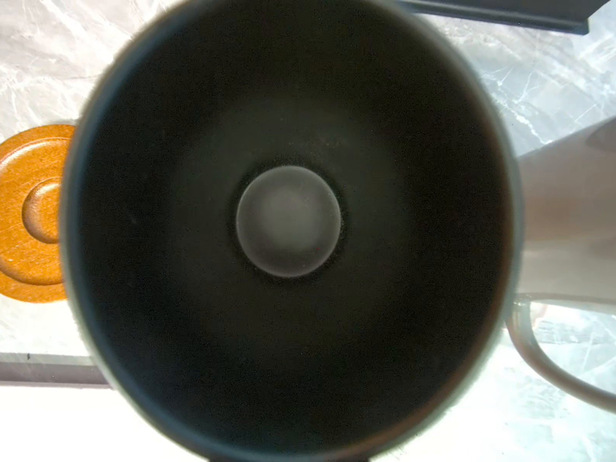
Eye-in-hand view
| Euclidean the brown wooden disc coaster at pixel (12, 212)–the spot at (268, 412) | 0.21 m. |
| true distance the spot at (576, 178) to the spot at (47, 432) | 0.30 m. |
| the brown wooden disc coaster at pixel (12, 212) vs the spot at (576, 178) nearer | The spot at (576, 178). |
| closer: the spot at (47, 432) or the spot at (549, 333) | The spot at (47, 432). |
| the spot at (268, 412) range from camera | 0.06 m. |
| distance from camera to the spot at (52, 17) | 0.18 m. |
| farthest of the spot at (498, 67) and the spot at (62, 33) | The spot at (498, 67). |
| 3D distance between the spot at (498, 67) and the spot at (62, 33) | 0.35 m. |
